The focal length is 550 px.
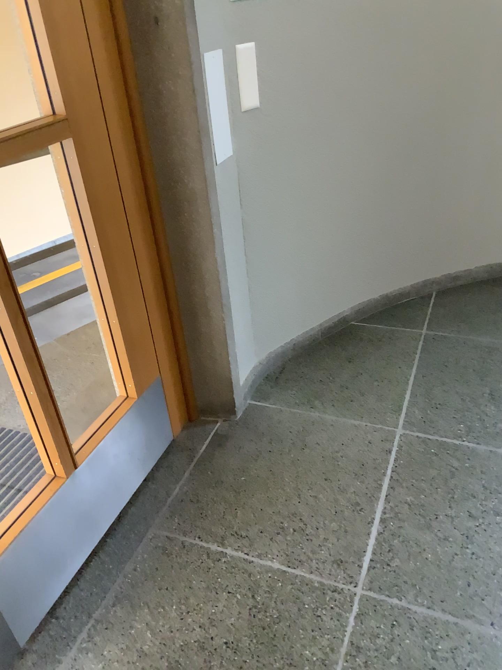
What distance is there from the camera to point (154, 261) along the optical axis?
1876 mm

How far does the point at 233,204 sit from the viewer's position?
2029 millimetres

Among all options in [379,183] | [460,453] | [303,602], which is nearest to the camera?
[303,602]

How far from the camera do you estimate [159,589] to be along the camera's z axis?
161 centimetres

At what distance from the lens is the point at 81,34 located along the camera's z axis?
4.61 feet

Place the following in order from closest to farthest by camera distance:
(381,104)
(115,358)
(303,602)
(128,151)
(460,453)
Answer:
(303,602) → (128,151) → (115,358) → (460,453) → (381,104)

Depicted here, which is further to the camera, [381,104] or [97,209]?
[381,104]

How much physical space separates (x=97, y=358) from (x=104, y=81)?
150cm

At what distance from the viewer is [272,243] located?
2277mm

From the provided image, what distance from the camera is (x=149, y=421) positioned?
1.97 m

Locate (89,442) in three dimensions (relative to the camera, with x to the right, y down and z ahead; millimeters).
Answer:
(-483, 344, 1666)

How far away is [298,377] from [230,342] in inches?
19.4

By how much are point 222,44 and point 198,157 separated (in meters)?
0.38

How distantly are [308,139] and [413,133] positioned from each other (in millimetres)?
600

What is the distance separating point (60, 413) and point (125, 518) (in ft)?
2.15

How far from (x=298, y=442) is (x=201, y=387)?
43cm

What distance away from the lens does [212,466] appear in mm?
2025

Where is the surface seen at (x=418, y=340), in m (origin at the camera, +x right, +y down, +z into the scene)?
(0.79, 0.06, 2.61)

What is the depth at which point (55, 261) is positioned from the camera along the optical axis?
2607mm

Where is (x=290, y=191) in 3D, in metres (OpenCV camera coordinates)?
(0.16, -0.55, 2.25)

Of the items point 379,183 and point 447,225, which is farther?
point 447,225

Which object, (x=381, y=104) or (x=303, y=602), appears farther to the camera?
(x=381, y=104)

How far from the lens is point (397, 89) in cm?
237
